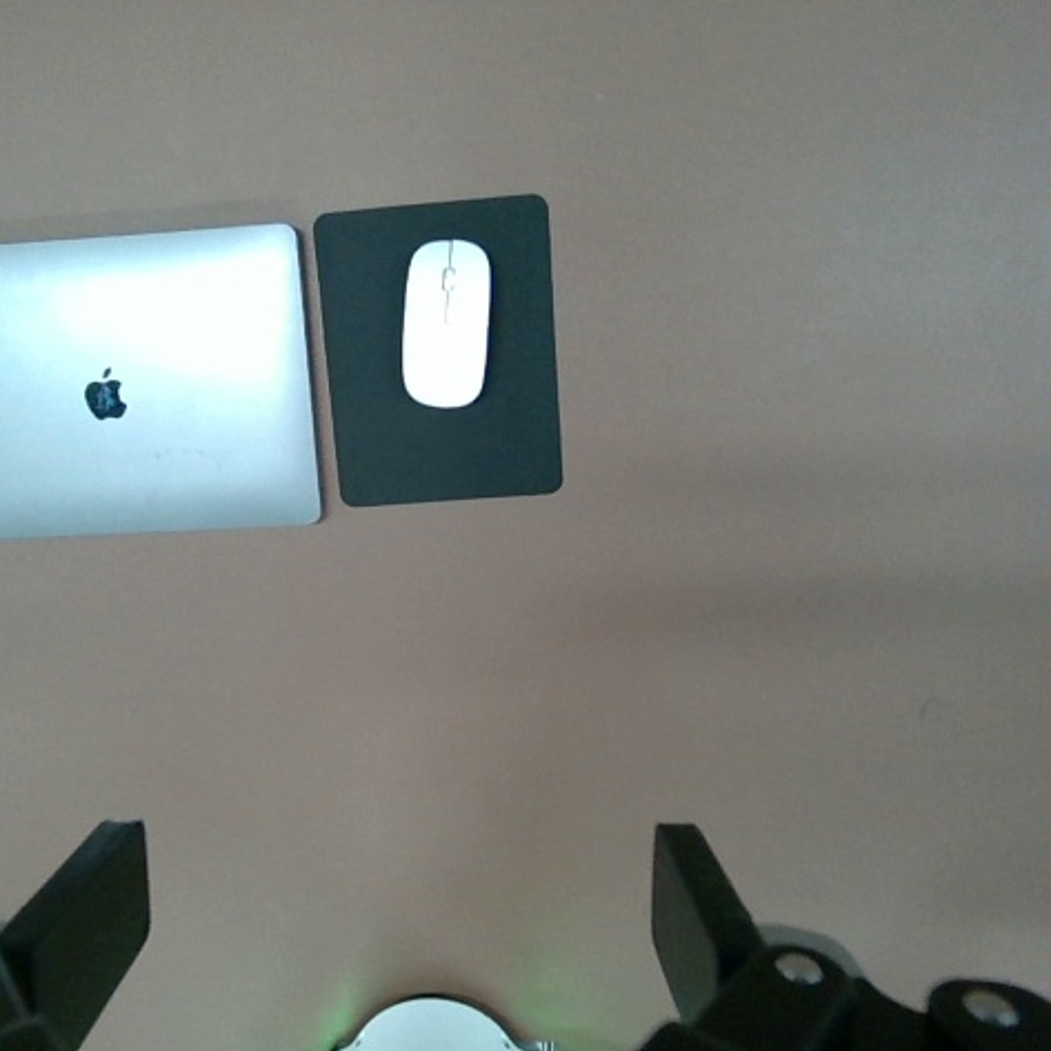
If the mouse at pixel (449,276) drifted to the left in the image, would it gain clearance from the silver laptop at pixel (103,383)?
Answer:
No
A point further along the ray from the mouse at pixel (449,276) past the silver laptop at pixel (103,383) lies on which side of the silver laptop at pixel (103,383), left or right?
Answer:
Left
